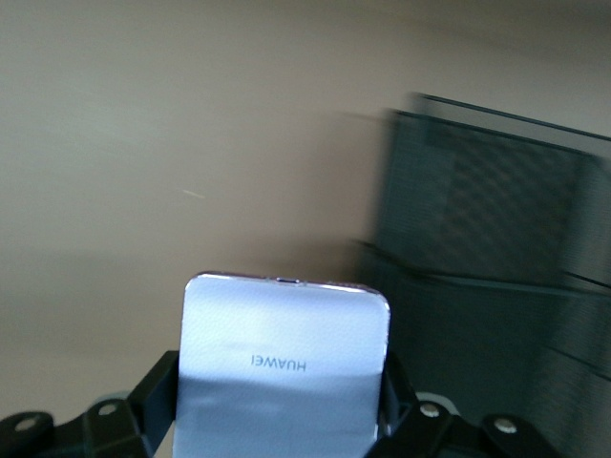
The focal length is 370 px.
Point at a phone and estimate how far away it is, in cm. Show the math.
Position in the image: (281, 364)
Edges: (179, 363), (380, 380)
Apparent size = sqrt((380 - 179)^2 + (380 - 363)^2) = 202 px
Physical size: about 7.3 cm
Depth = focal length * physical size / apparent size = 370 * 7.3 / 202 = 13.4 cm
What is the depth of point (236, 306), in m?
0.131
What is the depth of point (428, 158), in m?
0.378
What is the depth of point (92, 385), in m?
0.355
